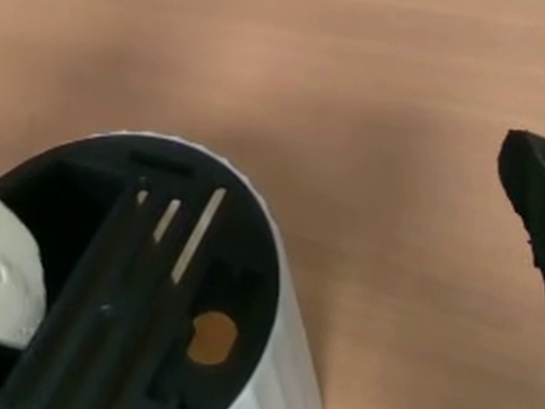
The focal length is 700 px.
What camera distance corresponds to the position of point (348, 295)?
18.66 inches

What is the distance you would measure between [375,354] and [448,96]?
0.225 metres

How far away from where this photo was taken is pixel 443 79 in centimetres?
57.2

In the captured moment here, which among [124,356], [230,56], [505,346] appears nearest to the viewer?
[124,356]

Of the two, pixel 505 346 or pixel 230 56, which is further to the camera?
pixel 230 56

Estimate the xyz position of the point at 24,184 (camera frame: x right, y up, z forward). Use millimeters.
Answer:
(-106, 8, 287)

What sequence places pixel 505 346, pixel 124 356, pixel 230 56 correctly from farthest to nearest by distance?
pixel 230 56, pixel 505 346, pixel 124 356

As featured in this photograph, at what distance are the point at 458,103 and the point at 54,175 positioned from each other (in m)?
0.365

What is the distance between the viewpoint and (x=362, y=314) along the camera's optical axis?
0.465 m

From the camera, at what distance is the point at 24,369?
243 mm

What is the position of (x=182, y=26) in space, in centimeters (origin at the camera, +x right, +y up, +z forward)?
(-8.7, 17.1, 65.5)

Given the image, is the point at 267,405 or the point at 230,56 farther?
the point at 230,56

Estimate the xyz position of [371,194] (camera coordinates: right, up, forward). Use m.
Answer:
(0.070, 0.007, 0.518)

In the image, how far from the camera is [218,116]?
58.3 cm

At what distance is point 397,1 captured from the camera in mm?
622

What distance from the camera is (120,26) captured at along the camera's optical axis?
0.669 meters

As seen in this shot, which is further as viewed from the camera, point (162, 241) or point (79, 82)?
point (79, 82)

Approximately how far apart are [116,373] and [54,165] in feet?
0.319

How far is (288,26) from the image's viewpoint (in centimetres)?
63.4

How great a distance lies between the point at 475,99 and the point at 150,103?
10.60 inches

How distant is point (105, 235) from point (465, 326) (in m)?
0.267

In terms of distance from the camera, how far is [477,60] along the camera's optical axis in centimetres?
57.9

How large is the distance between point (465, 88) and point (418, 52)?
0.053m
